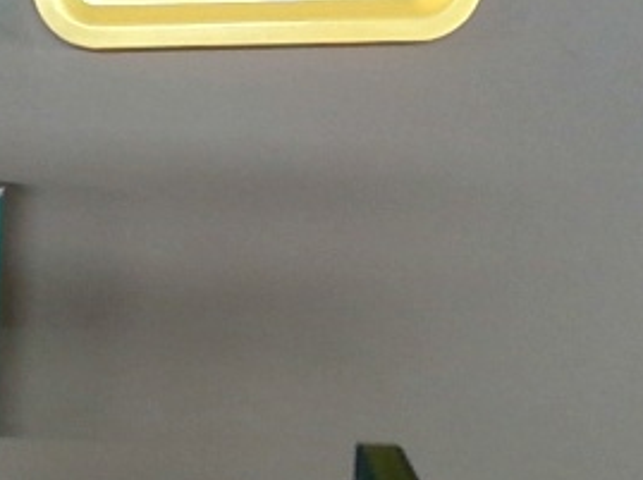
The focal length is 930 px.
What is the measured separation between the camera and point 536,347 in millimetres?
647

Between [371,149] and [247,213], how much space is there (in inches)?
3.45

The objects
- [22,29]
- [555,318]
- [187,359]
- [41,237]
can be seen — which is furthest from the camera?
[555,318]

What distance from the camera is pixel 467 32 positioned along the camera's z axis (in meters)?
0.58

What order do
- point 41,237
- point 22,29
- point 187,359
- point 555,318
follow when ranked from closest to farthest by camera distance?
point 22,29 → point 41,237 → point 187,359 → point 555,318

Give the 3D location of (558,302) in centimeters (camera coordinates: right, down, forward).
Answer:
(14.9, 3.8, 64.2)

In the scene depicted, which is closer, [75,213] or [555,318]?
[75,213]

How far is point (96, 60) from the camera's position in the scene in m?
0.54

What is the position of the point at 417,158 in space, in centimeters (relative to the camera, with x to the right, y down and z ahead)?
(5.8, -5.2, 59.9)

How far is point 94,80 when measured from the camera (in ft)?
1.79

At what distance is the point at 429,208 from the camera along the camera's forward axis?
609 mm

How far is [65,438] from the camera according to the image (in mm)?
601

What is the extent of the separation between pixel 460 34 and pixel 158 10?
187 mm

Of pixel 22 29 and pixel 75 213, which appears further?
pixel 75 213

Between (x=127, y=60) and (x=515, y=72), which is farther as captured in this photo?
(x=515, y=72)

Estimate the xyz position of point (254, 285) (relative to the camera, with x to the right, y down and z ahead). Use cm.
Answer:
(-4.4, 2.8, 59.9)

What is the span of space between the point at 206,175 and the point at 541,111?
214 millimetres

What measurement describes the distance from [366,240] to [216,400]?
14.2 cm

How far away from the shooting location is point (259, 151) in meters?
0.58

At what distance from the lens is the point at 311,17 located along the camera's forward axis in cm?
54.9

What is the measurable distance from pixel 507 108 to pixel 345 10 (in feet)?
0.40

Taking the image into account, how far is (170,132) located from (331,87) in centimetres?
10.3

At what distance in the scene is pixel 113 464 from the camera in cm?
61.1
